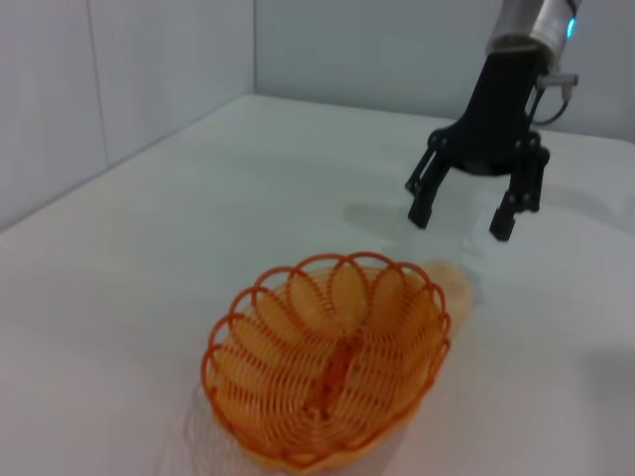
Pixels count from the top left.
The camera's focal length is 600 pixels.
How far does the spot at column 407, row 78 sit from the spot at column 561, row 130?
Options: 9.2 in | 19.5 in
9.2 in
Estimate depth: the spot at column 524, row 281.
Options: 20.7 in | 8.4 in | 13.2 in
20.7 in
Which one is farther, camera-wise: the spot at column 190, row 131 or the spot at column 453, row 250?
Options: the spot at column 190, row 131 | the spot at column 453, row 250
the spot at column 190, row 131
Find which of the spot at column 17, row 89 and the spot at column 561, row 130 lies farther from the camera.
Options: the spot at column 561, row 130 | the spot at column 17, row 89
the spot at column 561, row 130
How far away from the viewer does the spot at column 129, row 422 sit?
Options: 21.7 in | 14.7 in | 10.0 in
14.7 in
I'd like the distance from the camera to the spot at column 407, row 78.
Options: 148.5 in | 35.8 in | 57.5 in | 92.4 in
35.8 in
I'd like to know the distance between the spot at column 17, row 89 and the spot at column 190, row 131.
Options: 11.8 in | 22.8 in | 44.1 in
11.8 in
